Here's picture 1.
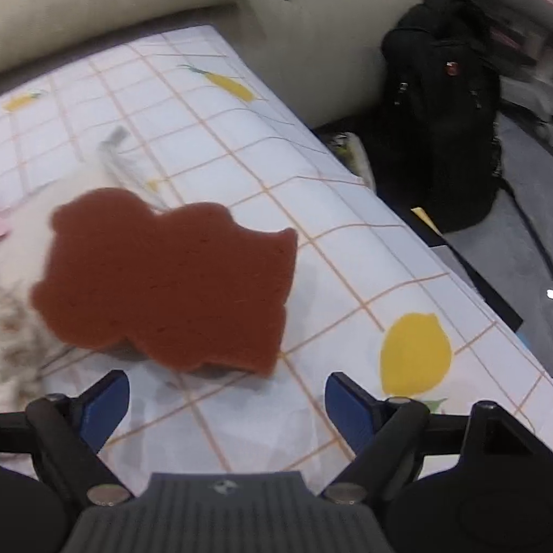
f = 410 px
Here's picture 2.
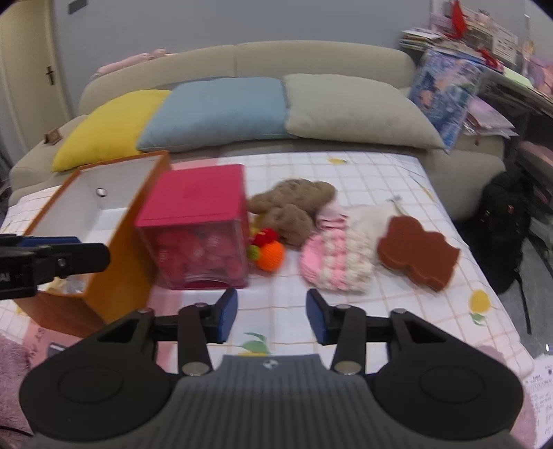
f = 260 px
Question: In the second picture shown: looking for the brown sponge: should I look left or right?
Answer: right

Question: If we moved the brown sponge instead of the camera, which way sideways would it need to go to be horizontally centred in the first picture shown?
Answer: right

